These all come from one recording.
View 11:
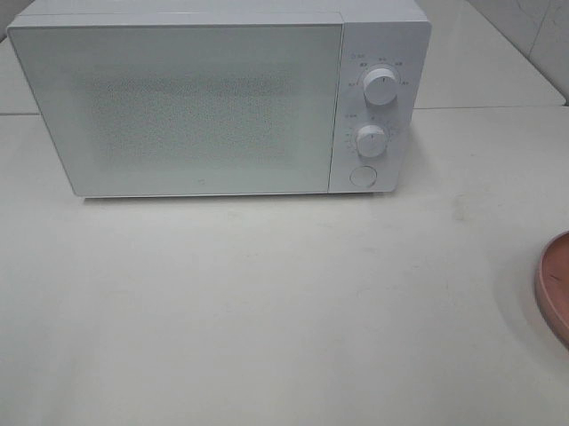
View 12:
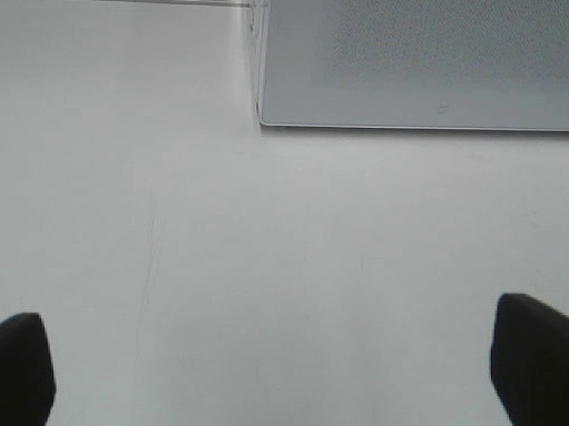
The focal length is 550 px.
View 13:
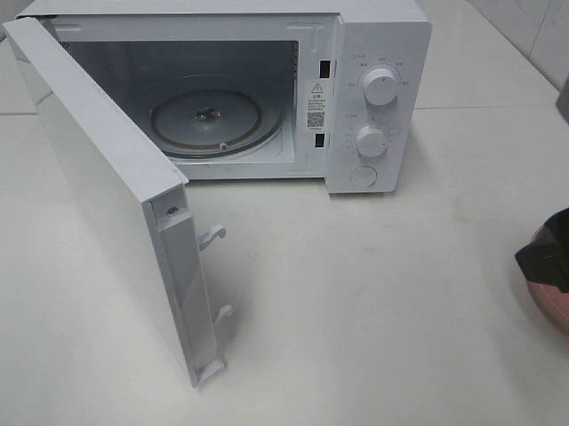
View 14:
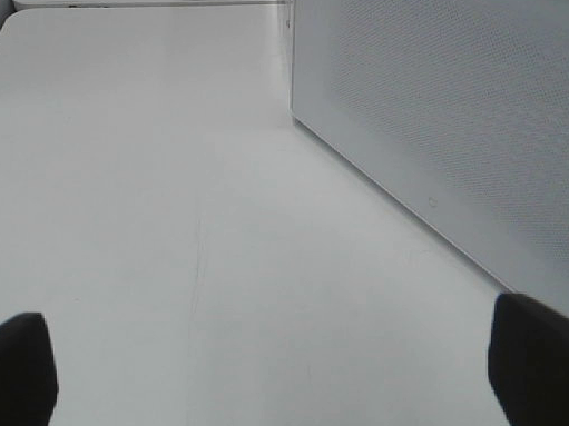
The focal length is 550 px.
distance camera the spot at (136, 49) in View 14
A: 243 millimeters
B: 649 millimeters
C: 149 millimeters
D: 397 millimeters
B

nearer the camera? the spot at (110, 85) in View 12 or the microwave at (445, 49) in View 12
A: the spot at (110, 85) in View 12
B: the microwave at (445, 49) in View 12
B

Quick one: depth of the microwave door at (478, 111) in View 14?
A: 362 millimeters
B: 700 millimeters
A

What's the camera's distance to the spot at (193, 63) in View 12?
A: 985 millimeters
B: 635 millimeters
B

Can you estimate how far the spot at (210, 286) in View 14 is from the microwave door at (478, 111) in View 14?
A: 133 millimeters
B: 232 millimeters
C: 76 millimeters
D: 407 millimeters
B

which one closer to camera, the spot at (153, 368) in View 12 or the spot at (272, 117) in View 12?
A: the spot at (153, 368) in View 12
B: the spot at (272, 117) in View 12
A

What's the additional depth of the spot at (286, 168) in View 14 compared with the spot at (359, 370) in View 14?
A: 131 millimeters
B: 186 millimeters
A

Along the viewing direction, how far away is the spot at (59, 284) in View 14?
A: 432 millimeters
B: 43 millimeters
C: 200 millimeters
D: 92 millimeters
A

